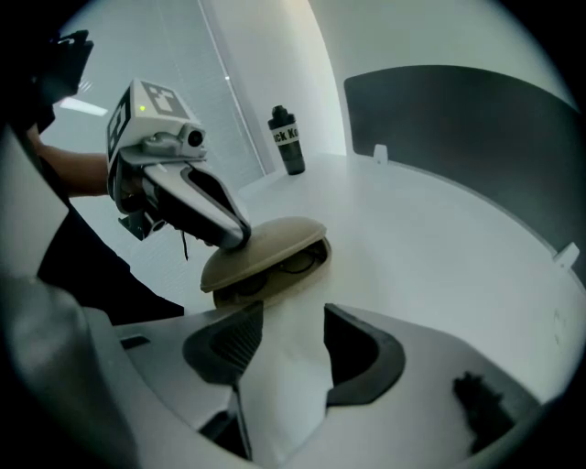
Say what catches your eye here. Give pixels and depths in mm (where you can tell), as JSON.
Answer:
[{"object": "case", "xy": [265, 249], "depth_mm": 117}, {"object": "dark glasses", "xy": [296, 264]}]

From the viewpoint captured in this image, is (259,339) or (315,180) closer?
(259,339)

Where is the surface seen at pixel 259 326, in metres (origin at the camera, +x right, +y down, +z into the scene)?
(-0.029, 0.074, 0.097)

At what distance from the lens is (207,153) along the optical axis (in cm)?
43.2

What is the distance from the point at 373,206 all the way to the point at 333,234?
99 millimetres

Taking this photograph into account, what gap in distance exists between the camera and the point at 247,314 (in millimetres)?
80

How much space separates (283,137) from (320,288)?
0.409 meters

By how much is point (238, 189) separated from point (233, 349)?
1.980ft

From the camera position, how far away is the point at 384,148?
0.309 metres

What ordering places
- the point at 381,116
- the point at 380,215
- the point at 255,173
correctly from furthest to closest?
the point at 255,173, the point at 381,116, the point at 380,215

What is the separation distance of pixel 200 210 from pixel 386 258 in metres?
0.210

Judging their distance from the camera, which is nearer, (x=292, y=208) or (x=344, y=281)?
(x=344, y=281)

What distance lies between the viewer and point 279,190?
0.400 metres

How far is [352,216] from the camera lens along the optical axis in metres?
0.234

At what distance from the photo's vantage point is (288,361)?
4.47 inches

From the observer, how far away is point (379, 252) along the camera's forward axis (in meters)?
0.172

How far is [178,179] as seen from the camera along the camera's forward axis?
0.089 metres

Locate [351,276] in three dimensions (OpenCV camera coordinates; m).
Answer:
(0.070, 0.052, 0.163)
